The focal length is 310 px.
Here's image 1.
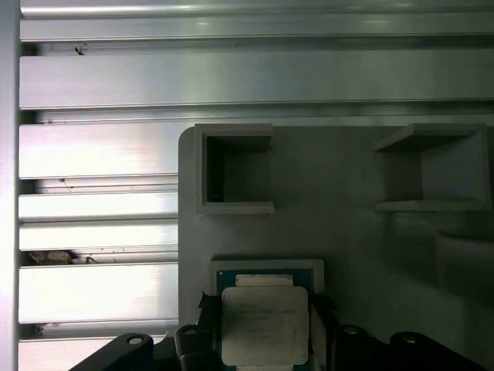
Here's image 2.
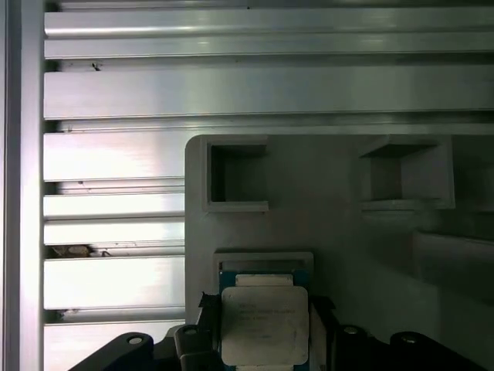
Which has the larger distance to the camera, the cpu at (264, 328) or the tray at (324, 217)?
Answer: tray
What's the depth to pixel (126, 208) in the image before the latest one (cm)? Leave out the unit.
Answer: 17.1
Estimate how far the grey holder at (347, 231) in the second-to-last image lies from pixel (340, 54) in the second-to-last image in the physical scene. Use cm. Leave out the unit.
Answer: 10.3
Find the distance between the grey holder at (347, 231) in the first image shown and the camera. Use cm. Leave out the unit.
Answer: 16.6
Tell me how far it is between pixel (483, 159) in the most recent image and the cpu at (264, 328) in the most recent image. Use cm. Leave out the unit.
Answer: 17.2
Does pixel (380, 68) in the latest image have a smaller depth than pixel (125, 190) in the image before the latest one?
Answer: no
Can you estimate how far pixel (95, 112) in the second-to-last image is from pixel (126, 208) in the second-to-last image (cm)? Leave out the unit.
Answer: 5.8
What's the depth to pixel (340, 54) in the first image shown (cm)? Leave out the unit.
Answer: 17.7
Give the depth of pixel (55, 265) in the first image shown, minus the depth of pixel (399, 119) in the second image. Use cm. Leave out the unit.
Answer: -3.2
